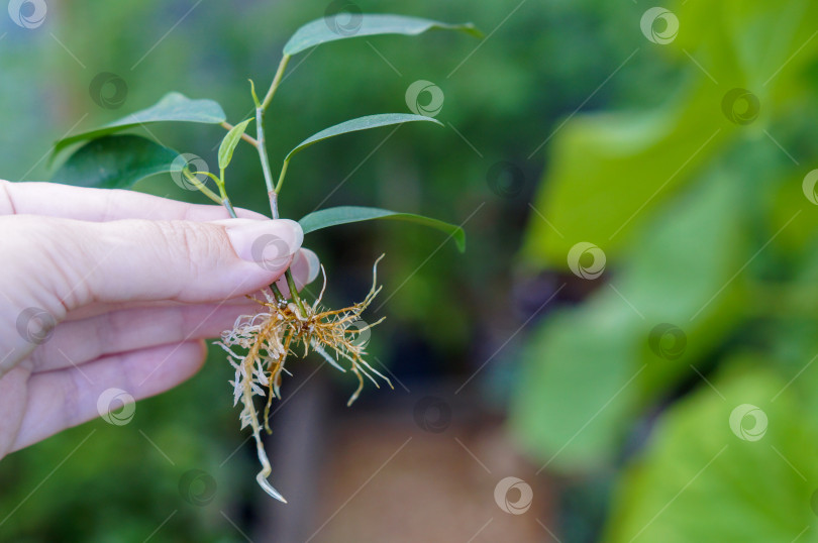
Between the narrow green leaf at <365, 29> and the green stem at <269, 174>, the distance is 4 cm.
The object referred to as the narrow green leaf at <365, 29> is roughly 5 cm long.
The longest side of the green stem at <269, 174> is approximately 6 cm.
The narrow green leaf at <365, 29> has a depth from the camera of 21 cm.
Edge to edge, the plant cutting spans 9 cm.
